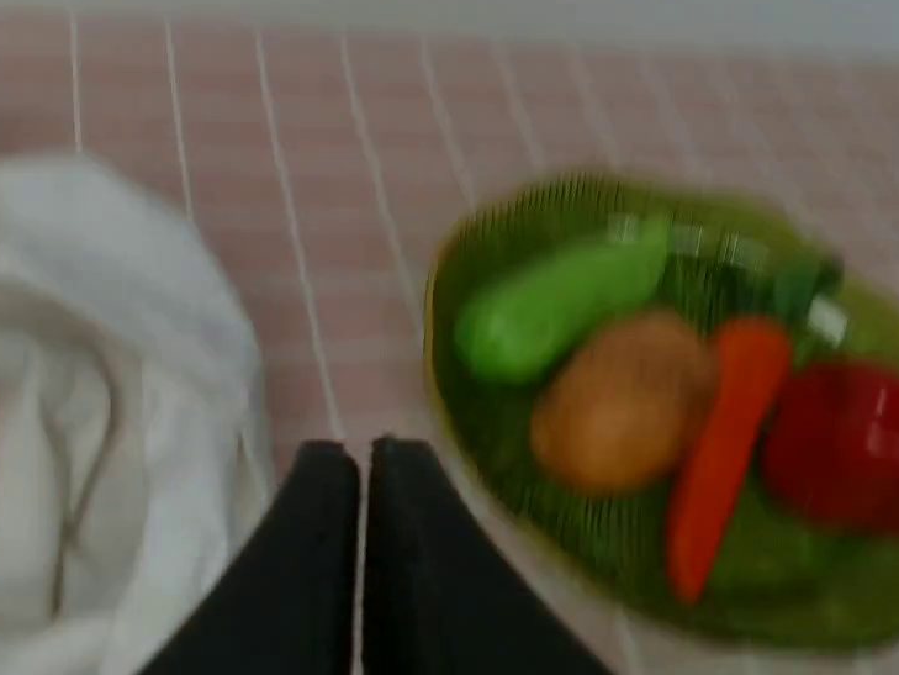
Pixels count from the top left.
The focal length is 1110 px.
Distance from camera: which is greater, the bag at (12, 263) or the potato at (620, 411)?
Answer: the potato
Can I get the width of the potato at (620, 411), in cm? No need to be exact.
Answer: 5 centimetres
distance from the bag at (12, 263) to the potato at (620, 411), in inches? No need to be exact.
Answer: 9 inches
